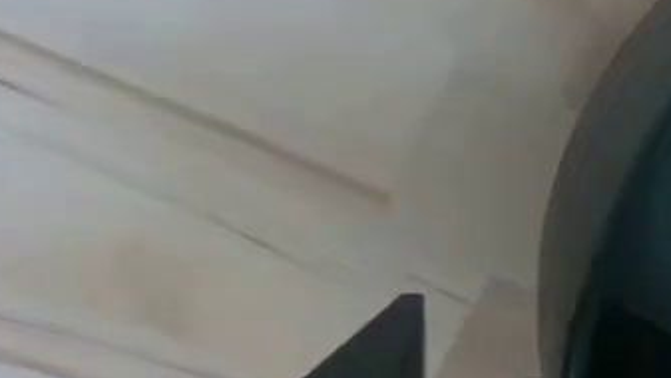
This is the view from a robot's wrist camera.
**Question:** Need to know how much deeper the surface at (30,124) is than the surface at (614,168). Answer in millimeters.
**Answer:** 66

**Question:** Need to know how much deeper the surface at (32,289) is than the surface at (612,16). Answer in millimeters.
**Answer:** 21

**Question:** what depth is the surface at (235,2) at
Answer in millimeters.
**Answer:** 133

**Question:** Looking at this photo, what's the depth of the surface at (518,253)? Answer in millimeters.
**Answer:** 151

